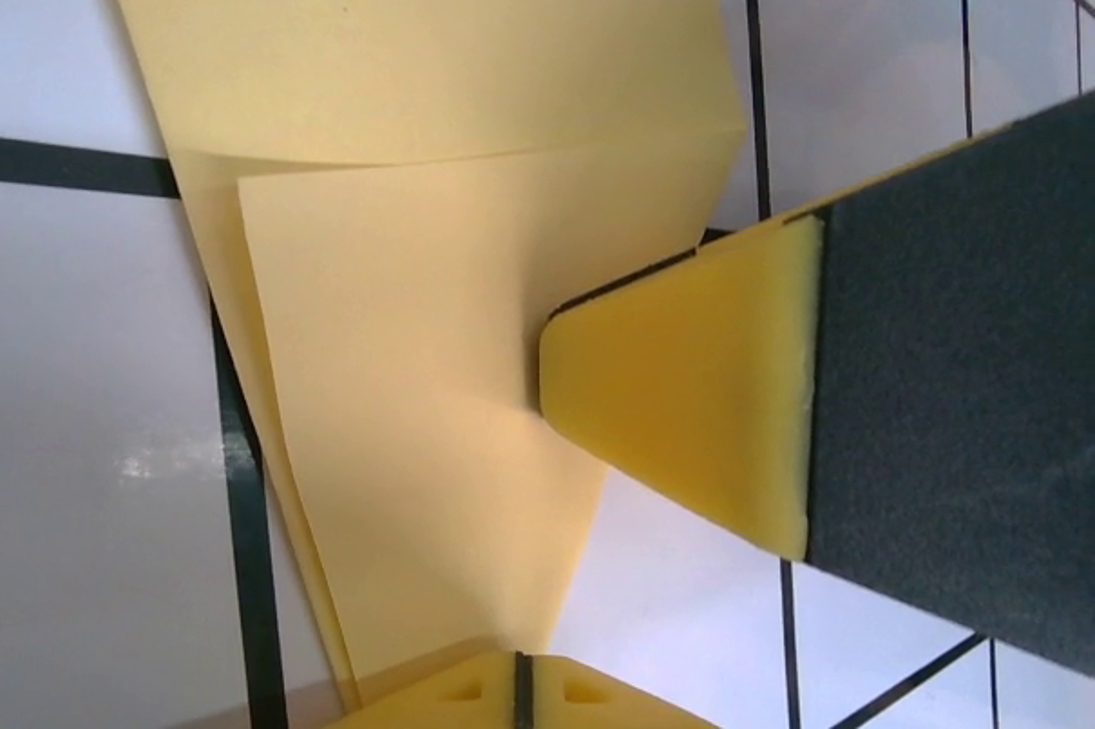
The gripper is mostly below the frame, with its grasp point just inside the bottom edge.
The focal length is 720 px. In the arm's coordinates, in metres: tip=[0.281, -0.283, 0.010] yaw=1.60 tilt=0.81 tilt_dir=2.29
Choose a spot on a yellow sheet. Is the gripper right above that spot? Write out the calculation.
Yellow sheet: at (272, 85)
Going straight down, the gripper lands at: (505, 686)
Gap right in the picture ~ -0.032 m
Gap up in the picture ~ 0.072 m
Picture right, in the arm's axes = (cos(yaw), sin(yaw)) = (cos(1.60), sin(1.60)) = (-0.029, 1.000)
Picture up, in the arm's axes = (-sin(yaw), cos(yaw)) = (-1.000, -0.029)
Move = gap right * picture right + gap up * picture up = -0.032 * (-0.029, 1.000) + 0.072 * (-1.000, -0.029) = (-0.071, -0.034) m
Goal = tip + move = (0.281, -0.283) + (-0.071, -0.034) = (0.210, -0.317) m
Length of the move = sqrt((-0.071)**2 + (-0.034)**2) = 0.079 m
Lined up (within 0.02 m)? 0.079 >= 0.02, so no
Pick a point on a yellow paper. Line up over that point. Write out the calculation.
Yellow paper: at (413, 283)
Going straight down, the gripper lands at: (505, 686)
Gap right in the picture ~ -0.014 m
Gap up in the picture ~ 0.052 m
Picture right, in the arm's axes = (cos(yaw), sin(yaw)) = (cos(1.60), sin(1.60)) = (-0.029, 1.000)
Picture up, in the arm's axes = (-sin(yaw), cos(yaw)) = (-1.000, -0.029)
Move = gap right * picture right + gap up * picture up = -0.014 * (-0.029, 1.000) + 0.052 * (-1.000, -0.029) = (-0.052, -0.016) m
Goal = tip + move = (0.281, -0.283) + (-0.052, -0.016) = (0.229, -0.299) m
Length of the move = sqrt((-0.052)**2 + (-0.016)**2) = 0.054 m
Lined up already (within 0.02 m)? 0.054 >= 0.02, so no
